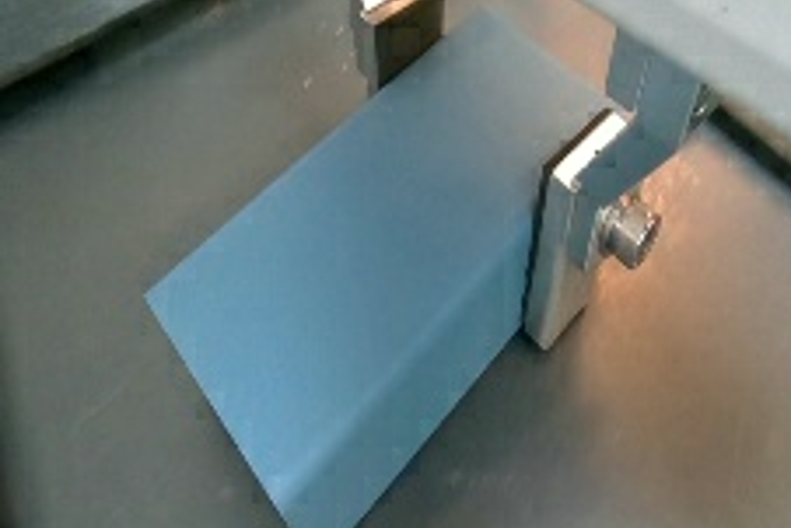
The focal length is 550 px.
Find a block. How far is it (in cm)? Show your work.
Position in the image: (330, 326)
Opposite edges: (231, 433), (582, 82)
Apparent size = √((582 - 231)² + (433 - 82)²) = 496 px
Actual size ≈ 10.7 cm
Distance from the camera = focal length · actual size / apparent size = 550 · 10.7 / 496 = 11.9 cm
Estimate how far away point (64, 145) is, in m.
0.178
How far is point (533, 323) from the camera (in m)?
0.137
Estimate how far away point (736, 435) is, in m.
0.126
